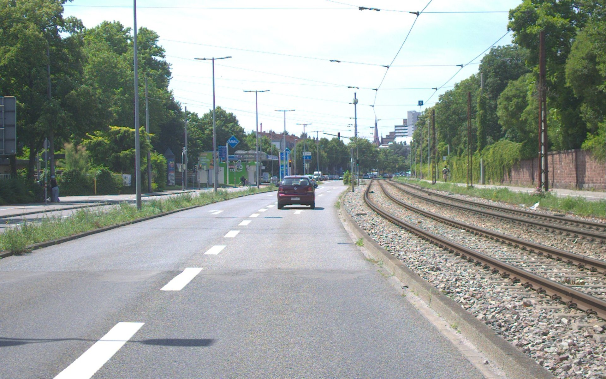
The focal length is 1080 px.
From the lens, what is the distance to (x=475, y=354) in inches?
360

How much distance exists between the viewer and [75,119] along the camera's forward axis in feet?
228

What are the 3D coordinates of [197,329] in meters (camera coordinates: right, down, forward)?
(-1.04, 1.43, 10.89)

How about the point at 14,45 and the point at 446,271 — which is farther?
the point at 14,45

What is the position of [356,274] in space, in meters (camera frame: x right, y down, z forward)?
(0.88, 1.38, 16.93)

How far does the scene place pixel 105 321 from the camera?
1143 cm

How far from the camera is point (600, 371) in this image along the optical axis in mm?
7769

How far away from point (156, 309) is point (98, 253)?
912cm

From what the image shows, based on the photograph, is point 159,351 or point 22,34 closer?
point 159,351

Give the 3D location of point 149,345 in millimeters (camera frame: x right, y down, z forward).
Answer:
(-1361, 1434, 9736)

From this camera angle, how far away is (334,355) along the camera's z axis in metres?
9.29

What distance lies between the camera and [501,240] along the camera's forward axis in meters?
23.3

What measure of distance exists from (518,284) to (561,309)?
248 cm

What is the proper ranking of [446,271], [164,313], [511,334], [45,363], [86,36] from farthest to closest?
1. [86,36]
2. [446,271]
3. [164,313]
4. [511,334]
5. [45,363]

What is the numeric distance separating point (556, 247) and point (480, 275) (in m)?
6.67

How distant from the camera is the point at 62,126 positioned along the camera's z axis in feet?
227

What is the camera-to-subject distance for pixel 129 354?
933 centimetres

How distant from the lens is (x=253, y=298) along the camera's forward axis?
44.6ft

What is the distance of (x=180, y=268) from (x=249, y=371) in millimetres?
9277

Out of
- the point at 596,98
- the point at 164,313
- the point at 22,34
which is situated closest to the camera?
the point at 164,313

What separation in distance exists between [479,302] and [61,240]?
45.0ft

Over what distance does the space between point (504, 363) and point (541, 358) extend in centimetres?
39

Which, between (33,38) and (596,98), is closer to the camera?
(596,98)
